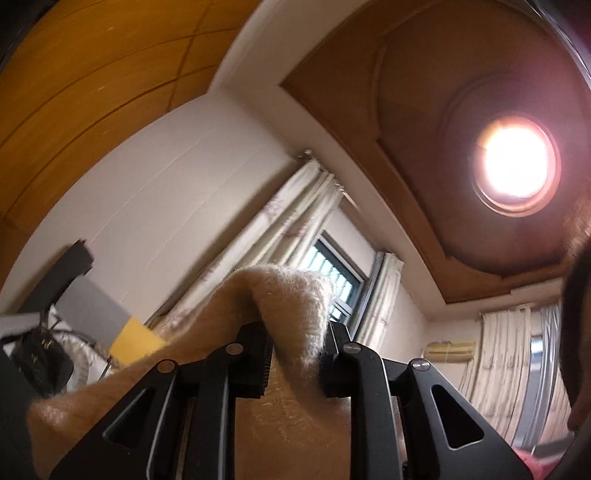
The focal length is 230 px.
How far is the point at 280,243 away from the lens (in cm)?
156.4

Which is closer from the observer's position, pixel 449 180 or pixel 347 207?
pixel 449 180

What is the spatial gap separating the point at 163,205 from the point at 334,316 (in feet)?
6.023

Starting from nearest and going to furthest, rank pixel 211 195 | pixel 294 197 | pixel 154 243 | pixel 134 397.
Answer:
pixel 134 397 < pixel 154 243 < pixel 211 195 < pixel 294 197

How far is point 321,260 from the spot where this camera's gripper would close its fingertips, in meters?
2.147

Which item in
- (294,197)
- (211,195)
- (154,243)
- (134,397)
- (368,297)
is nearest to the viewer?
(134,397)

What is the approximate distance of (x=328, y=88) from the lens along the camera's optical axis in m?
1.509

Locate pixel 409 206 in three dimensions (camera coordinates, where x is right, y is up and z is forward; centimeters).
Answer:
(116.7, 39.2, 200.9)

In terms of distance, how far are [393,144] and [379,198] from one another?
0.604 meters

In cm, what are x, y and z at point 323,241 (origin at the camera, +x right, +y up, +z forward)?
(30.7, 4.9, 218.3)

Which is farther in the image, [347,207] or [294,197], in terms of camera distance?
[347,207]

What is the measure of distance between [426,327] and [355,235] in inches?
87.33

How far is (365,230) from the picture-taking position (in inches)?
97.15

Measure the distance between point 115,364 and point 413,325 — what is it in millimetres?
3401

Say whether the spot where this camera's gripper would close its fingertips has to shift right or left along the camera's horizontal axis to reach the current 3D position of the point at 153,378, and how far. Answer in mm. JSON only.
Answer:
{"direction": "left", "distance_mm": 48}

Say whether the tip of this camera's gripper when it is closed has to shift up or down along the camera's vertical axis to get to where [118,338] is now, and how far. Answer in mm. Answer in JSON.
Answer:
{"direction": "down", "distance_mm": 411}

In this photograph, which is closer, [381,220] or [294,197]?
[294,197]

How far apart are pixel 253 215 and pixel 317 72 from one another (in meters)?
1.295

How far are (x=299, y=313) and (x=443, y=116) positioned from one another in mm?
1923

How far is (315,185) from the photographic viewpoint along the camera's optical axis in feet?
6.335

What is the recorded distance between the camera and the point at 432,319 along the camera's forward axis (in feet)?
9.929

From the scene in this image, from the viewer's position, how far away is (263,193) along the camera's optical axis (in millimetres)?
1774

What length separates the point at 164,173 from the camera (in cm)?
134.5

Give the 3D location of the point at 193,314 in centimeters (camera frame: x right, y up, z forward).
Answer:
(-56.9, -39.6, 120.0)

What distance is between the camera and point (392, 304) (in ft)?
7.057

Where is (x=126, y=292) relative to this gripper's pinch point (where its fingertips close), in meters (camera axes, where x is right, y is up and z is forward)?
(-0.970, -0.233, 0.933)

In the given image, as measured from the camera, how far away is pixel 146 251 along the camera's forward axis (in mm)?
1192
